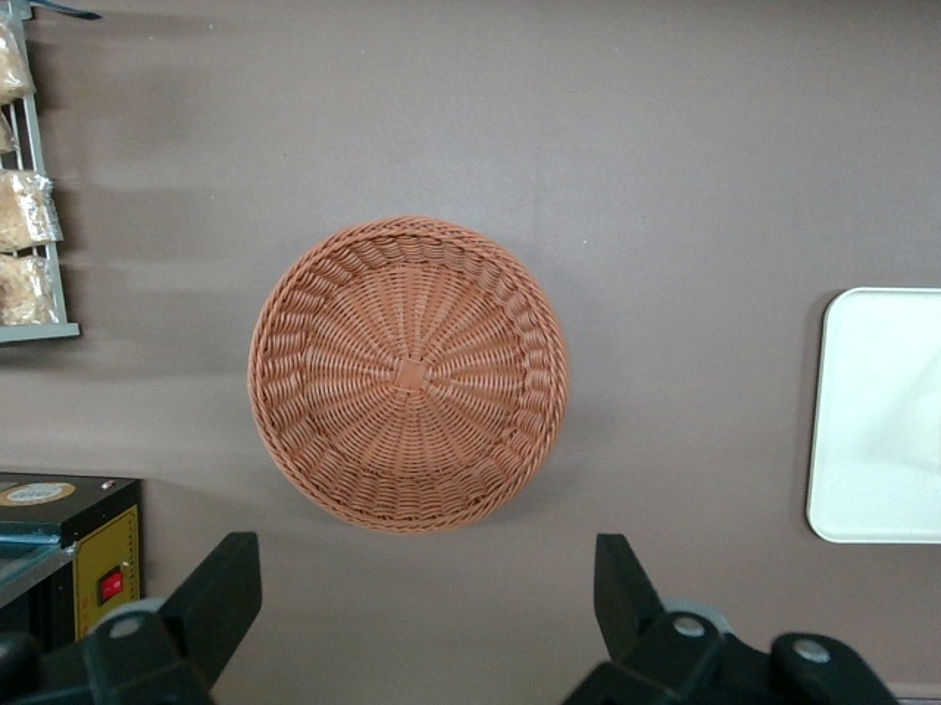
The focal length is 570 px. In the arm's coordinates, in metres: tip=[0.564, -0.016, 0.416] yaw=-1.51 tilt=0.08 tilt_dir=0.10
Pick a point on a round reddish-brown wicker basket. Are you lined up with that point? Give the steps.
Round reddish-brown wicker basket: pixel (408, 375)
Spot straight below the gripper: (461, 378)
Gap right in the image ≈ -0.052 m
Gap up in the image ≈ 0.003 m
Image right, in the arm's axes = (cos(yaw), sin(yaw)) = (cos(-1.51), sin(-1.51)) = (0.061, -0.998)
Image up, in the arm's axes = (-sin(yaw), cos(yaw)) = (0.998, 0.061)
Move = gap right · image right + gap up · image up = -0.052 · (0.061, -0.998) + 0.003 · (0.998, 0.061) = (0.000, 0.052) m
Goal = tip + move = (0.564, -0.016) + (0.000, 0.052) = (0.564, 0.036) m
Distance to move = √(0.000² + 0.052²) = 0.052 m
Lined up (within 0.02 m)? 0.052 ≥ 0.02, so no
